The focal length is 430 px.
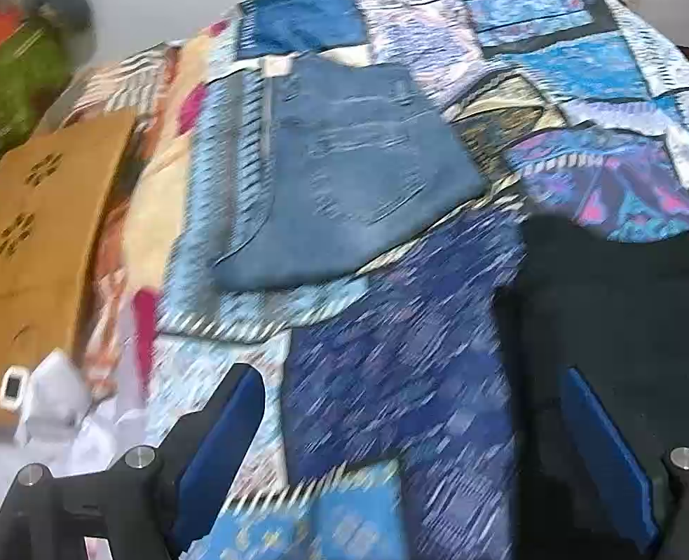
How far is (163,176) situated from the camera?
0.46m

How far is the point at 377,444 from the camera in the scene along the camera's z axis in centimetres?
21.6

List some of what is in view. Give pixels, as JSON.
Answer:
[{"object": "wooden board", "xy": [25, 251]}]

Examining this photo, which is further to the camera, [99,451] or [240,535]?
[99,451]

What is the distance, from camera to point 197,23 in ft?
4.05

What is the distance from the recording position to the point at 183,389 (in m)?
0.32

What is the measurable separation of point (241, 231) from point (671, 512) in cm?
39.4

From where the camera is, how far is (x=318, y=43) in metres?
0.54

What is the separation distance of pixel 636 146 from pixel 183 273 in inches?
16.58

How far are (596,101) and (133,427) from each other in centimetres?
50.8

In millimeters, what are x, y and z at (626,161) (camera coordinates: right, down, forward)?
(235, -99, 297)

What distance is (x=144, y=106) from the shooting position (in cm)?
69.2

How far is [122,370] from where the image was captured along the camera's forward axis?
1.156 ft

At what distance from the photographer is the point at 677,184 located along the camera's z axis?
11.21 inches

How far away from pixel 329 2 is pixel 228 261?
45.0 centimetres

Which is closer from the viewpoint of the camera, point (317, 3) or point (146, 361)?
point (146, 361)

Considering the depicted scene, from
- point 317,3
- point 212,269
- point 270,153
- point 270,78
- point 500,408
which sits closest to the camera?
point 500,408

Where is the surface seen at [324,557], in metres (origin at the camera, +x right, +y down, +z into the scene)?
(-0.016, 0.141, 0.187)
